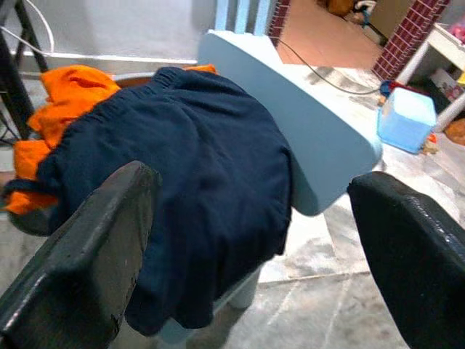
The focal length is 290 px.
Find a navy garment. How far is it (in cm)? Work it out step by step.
Location: (216, 148)
Edge pixels: (102, 102), (245, 274)
Apparent span = √((245 - 102)² + (274 - 102)²) = 224 px
True span ≈ 28.8 cm
Distance from the camera = focal length · true span / apparent span = 290 · 28.8 / 224 = 37.3 cm
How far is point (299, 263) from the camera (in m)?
0.972
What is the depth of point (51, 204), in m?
0.302
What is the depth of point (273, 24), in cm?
139.7
